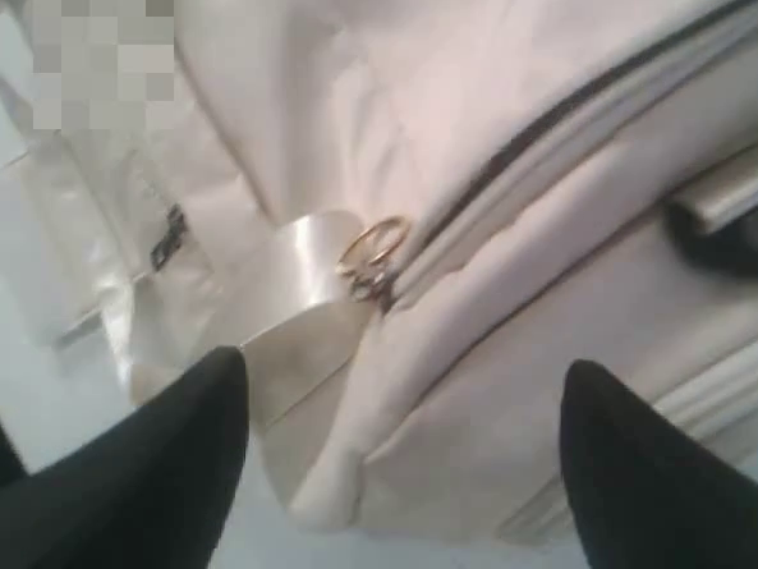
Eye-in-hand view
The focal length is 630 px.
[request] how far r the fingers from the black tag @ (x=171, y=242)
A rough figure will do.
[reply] About 23 centimeters straight-line.
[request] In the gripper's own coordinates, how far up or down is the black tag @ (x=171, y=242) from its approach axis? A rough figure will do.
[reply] The gripper should go 4 centimeters down.
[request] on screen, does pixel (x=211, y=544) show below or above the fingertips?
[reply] In the image, pixel (x=211, y=544) is below the fingertips.
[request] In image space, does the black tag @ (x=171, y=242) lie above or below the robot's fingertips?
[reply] The black tag @ (x=171, y=242) appears above the robot's fingertips in the shot.
